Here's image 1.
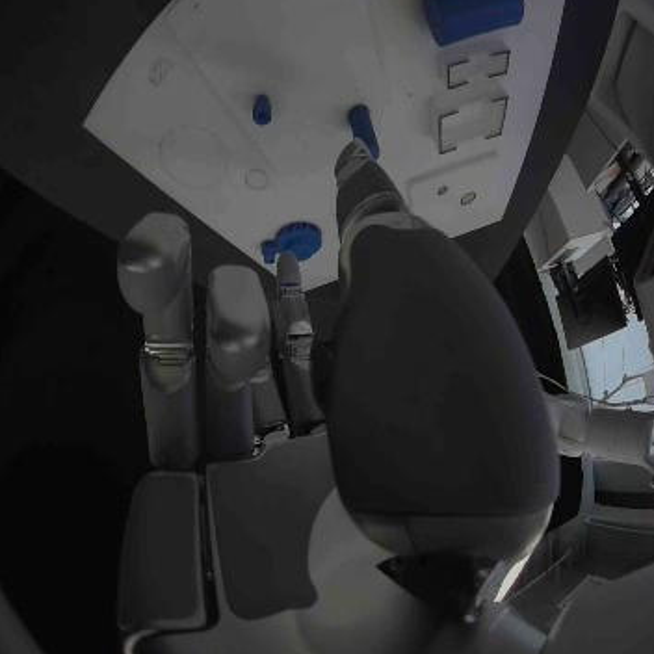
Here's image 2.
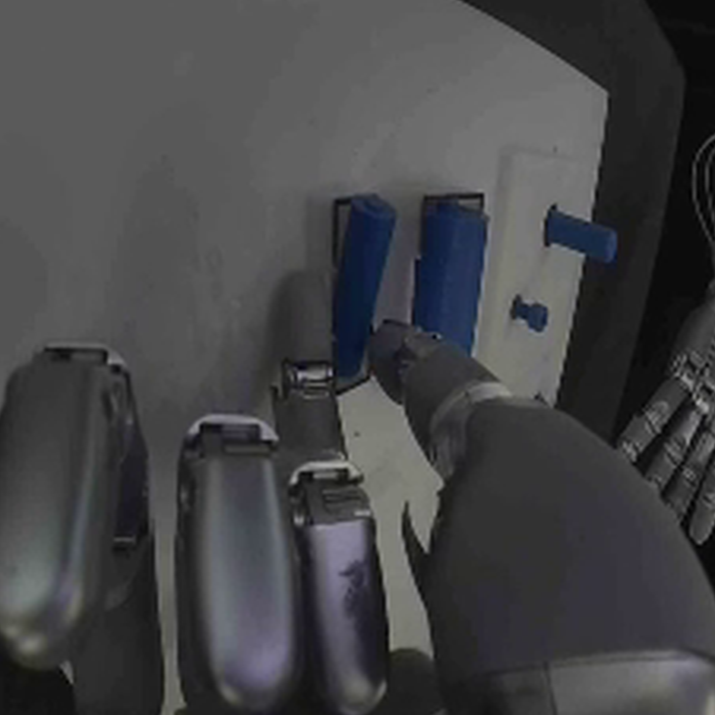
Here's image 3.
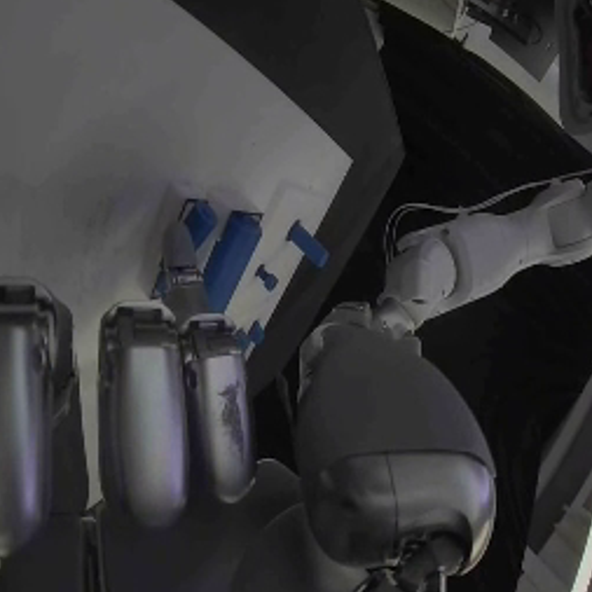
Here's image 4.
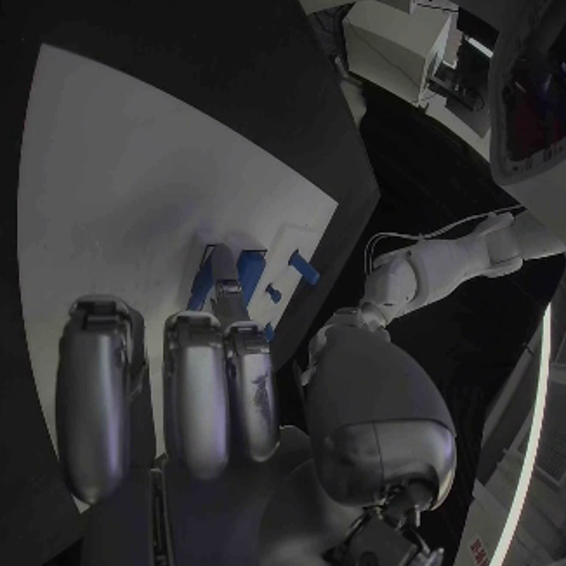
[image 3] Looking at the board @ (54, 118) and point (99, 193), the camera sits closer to the board @ (54, 118).
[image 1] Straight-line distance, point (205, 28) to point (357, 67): 10.0 cm.
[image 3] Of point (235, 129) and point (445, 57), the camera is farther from point (445, 57).
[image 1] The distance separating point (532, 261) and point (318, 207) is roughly 153.0 cm.
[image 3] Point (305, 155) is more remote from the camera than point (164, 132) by 13.7 cm.
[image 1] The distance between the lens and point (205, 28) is 8.9 cm.
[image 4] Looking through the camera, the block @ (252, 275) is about 19.9 cm away.
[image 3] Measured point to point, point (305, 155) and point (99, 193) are 18.9 cm apart.
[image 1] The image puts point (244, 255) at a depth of 33.1 cm.
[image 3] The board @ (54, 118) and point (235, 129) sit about 10.7 cm from each other.
